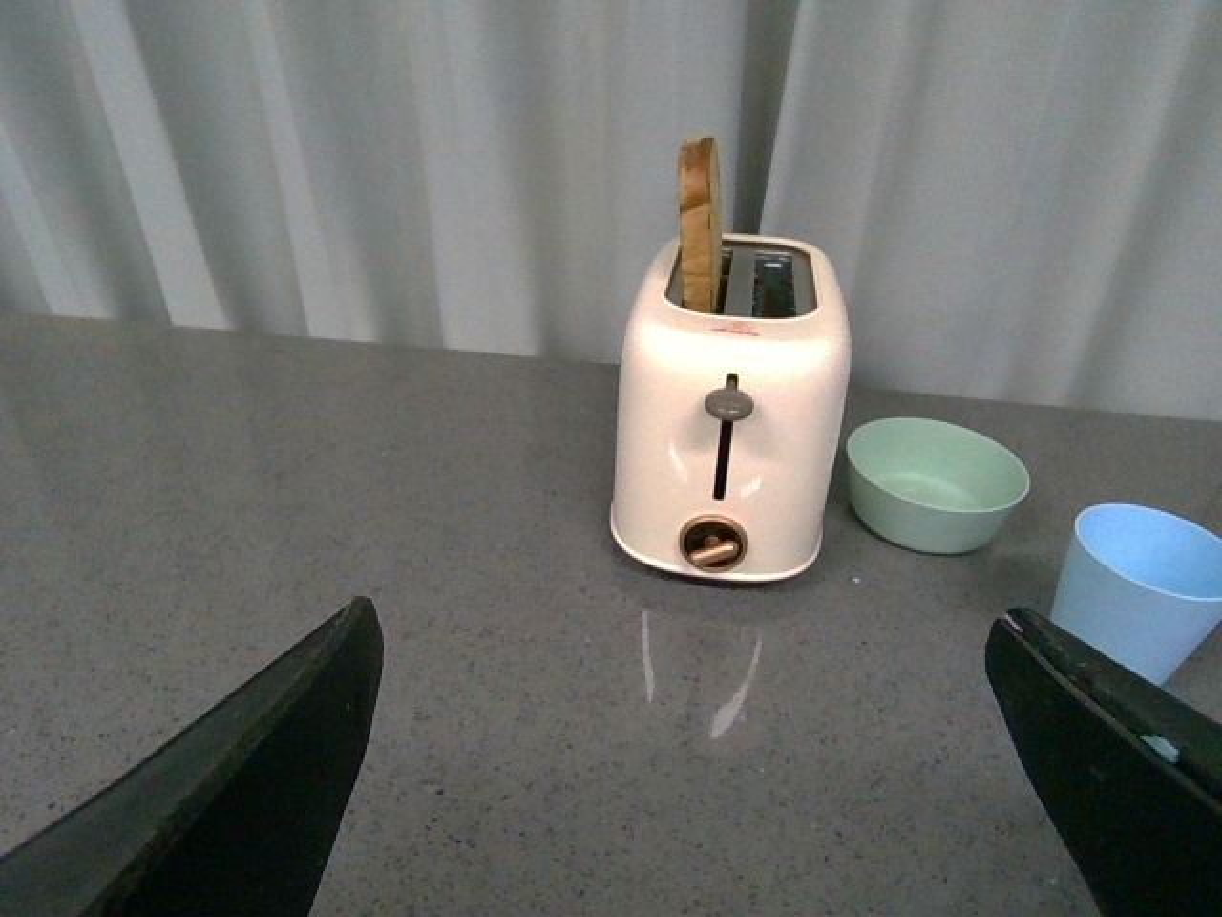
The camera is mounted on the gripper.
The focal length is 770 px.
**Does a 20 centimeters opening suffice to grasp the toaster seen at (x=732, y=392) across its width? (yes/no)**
Yes

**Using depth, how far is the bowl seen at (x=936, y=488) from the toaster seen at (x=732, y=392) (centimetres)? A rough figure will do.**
Approximately 28 centimeters.

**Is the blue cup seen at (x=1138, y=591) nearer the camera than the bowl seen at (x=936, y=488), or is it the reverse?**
Going with the blue cup.

